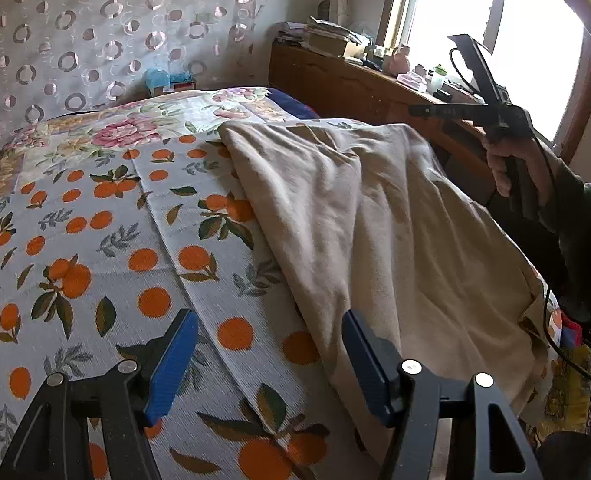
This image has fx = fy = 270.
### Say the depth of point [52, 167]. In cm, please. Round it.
55 centimetres

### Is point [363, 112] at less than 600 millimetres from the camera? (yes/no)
No

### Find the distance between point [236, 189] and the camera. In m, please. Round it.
0.22 metres

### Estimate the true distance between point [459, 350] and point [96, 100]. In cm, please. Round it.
203 centimetres

